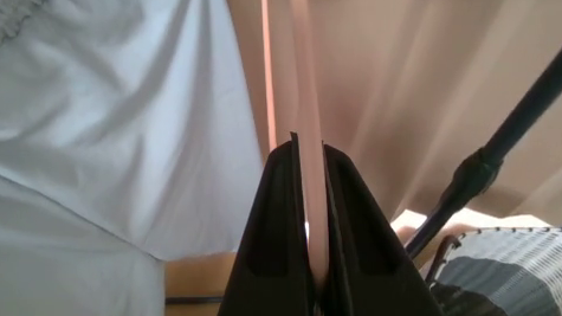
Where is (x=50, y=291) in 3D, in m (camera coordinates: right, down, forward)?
(-0.205, 0.119, 0.336)

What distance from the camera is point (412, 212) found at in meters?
1.09

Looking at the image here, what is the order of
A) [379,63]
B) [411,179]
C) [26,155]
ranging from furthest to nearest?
[411,179]
[379,63]
[26,155]

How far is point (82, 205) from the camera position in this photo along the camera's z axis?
1.132 ft

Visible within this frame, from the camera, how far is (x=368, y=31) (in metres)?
0.57

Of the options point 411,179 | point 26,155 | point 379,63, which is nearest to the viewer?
point 26,155

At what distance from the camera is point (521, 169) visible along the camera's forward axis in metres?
0.91

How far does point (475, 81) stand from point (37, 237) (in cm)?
67.3

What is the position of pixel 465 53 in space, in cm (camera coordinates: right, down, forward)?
(29.1, -16.3, 61.1)

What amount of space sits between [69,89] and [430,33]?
1.632 feet

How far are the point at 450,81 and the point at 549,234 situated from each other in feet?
1.22

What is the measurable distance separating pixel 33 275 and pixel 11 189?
79 millimetres

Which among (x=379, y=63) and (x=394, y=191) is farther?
(x=394, y=191)

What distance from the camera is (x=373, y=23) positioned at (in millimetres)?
560

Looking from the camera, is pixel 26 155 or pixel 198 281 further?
pixel 198 281

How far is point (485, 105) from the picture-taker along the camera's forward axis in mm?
728

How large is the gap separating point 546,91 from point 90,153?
351 mm

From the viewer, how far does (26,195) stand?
0.30 m

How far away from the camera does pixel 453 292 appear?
37.29 inches

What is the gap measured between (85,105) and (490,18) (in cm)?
54.2

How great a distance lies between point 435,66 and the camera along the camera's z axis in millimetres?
635

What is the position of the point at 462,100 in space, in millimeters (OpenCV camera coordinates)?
(332, -106, 708)

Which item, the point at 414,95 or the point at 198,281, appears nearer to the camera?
the point at 414,95
